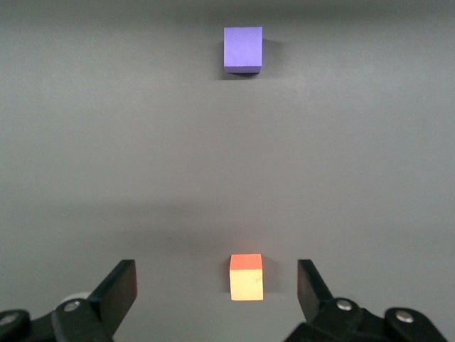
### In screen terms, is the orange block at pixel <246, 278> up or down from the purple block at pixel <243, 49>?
down

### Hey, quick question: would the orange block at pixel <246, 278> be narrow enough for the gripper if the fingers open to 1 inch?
no

